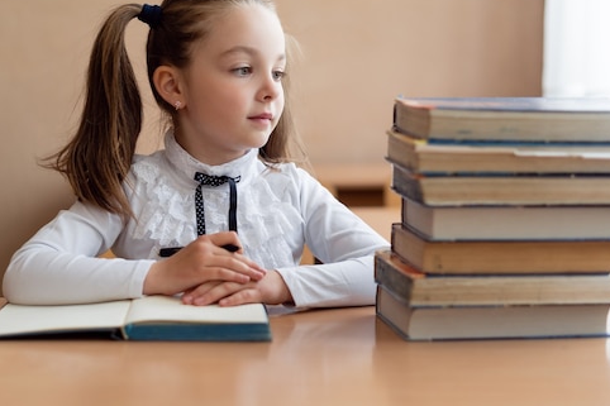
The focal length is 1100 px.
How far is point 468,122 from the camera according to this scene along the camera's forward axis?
126 cm

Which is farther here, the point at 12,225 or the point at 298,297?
the point at 12,225

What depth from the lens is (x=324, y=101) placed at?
4318mm

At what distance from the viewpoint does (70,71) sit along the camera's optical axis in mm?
4231

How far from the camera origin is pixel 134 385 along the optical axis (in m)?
1.12

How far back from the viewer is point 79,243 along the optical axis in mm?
1712

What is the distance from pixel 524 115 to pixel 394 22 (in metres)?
3.07

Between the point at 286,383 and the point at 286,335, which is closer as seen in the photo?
the point at 286,383

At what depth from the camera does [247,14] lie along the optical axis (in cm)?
185

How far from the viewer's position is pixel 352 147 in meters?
4.34

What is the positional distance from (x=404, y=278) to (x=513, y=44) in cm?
312

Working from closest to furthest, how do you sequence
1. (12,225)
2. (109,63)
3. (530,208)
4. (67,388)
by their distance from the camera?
(67,388), (530,208), (109,63), (12,225)

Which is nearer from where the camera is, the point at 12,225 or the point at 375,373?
the point at 375,373

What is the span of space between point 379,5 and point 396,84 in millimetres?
310

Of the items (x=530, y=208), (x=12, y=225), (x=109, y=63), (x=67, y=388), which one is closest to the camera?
(x=67, y=388)

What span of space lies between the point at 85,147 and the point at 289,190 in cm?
36

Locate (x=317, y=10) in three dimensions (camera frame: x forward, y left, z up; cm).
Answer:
(426, -5, 74)

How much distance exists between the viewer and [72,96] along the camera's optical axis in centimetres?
422

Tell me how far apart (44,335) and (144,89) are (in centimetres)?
277

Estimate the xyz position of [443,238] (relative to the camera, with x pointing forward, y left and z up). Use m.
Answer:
(1.28, -0.16, -0.04)

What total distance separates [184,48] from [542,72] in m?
2.62

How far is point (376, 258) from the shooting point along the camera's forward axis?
1.44m

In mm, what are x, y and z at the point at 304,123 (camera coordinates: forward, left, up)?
(4316, 3, 312)
